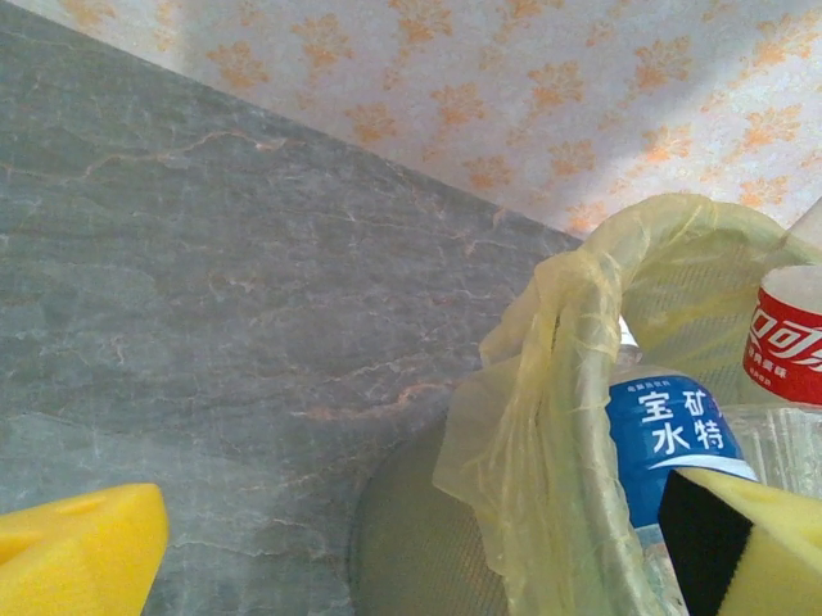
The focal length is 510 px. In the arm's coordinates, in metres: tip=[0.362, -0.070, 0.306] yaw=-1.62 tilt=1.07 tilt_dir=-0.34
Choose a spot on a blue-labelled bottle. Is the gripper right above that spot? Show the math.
Blue-labelled bottle: pixel (668, 430)
Going straight down, the gripper lands at: (209, 581)
Error right in the image ≈ 0.104 m
Error up in the image ≈ 0.032 m
Image right, in the arm's axes = (cos(yaw), sin(yaw)) = (cos(-1.62), sin(-1.62)) = (-0.049, -0.999)
Image up, in the arm's axes = (-sin(yaw), cos(yaw)) = (0.999, -0.049)
Move = error right * image right + error up * image up = 0.104 * (-0.049, -0.999) + 0.032 * (0.999, -0.049) = (0.027, -0.105) m
Goal = tip + move = (0.362, -0.070) + (0.027, -0.105) = (0.389, -0.175) m
Distance to move = sqrt(0.027^2 + (-0.105)^2) = 0.108 m
Lined up (within 0.02 m)? 0.108 >= 0.02, so no
